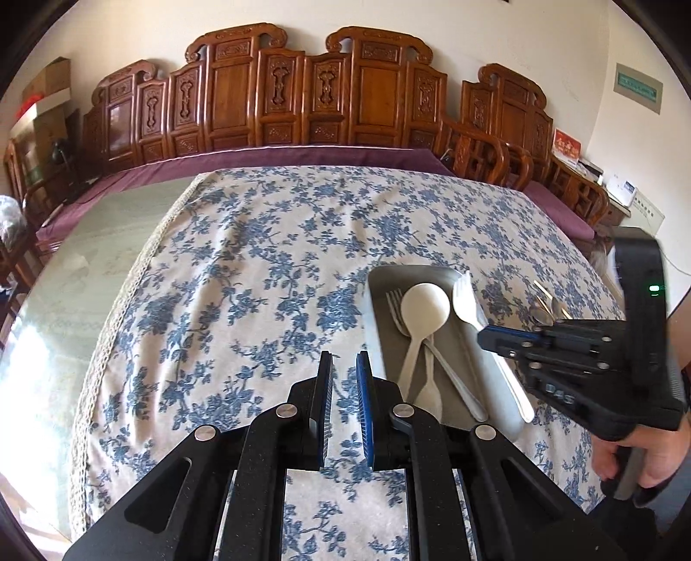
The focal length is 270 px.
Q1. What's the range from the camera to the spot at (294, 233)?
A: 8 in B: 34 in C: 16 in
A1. C

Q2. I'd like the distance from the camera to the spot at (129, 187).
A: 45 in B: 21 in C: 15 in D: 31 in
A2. D

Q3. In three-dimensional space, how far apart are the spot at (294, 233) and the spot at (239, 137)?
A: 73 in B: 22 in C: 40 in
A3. C

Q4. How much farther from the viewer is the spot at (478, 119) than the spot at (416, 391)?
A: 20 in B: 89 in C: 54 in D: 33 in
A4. D

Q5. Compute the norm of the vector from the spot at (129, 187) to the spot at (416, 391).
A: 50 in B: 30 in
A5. A

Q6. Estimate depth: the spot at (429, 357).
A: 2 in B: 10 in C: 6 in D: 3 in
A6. B

